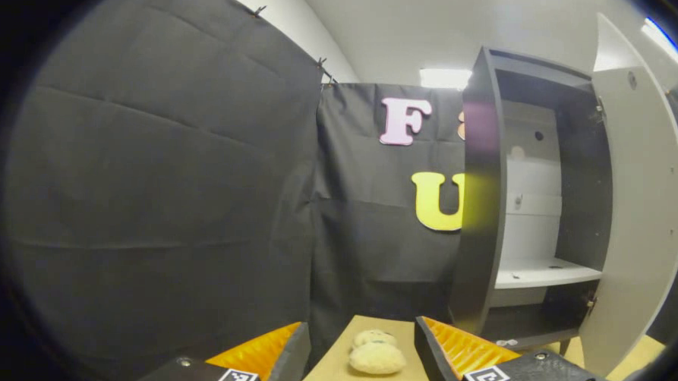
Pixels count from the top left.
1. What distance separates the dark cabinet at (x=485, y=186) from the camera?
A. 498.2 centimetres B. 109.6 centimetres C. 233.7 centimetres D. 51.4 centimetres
D
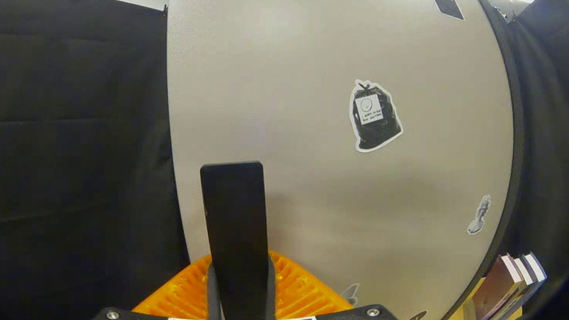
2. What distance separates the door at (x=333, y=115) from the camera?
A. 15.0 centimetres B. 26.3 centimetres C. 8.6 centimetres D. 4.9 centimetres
A
